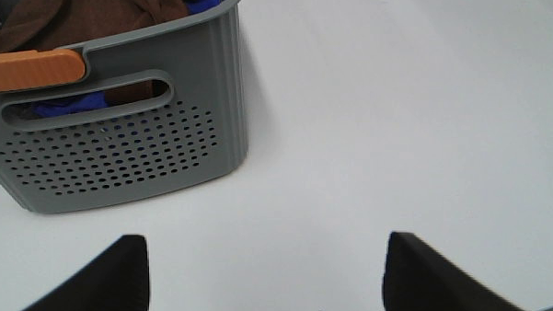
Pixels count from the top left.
Tell me how much farther the gripper must advance to line up with the brown towel @ (84, 1). (Unit: cm) Use a full sentence. -> The brown towel @ (84, 1) lies ahead of the gripper tips, along the gripper axis, by 39.3 centimetres.
Is the separation between the orange grip @ (28, 70) and the tool tip below 55 centimetres? Yes or no? -> yes
The brown towel @ (84, 1) — how much sideways and how much up or down to line up? (Unit: cm) Use a full sentence. -> The end effector points straight at the brown towel @ (84, 1) after shifting 18.0 centimetres to the left and 4.5 centimetres up.
